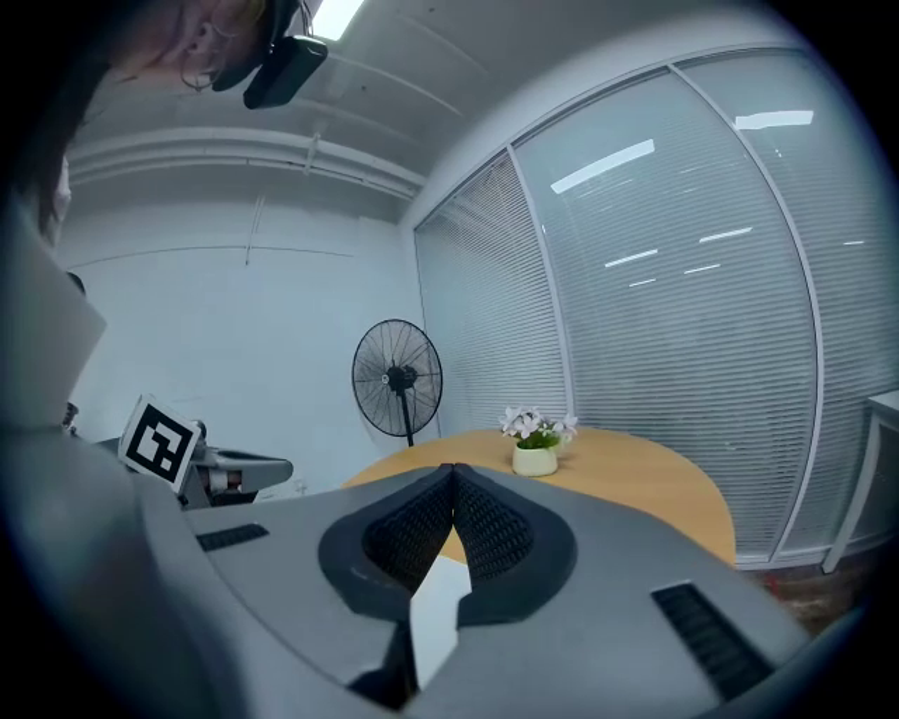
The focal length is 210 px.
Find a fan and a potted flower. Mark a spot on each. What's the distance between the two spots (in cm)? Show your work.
Fan: at (398, 372), depth ≈ 141.0 cm
Potted flower: at (538, 436), depth ≈ 51.3 cm
Offset in the image plane ≈ 60.7 cm
Depth offset = 141.0 - 51.3 = 89.7 cm
Straight-line distance = sqrt(offset in the image plane^2 + depth offset^2) = sqrt(60.7^2 + 89.7^2) = 108.3 cm
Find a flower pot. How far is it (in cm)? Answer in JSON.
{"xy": [528, 462], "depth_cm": 52.5}
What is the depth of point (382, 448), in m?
1.613
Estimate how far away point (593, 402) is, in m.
0.844
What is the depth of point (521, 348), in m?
1.105
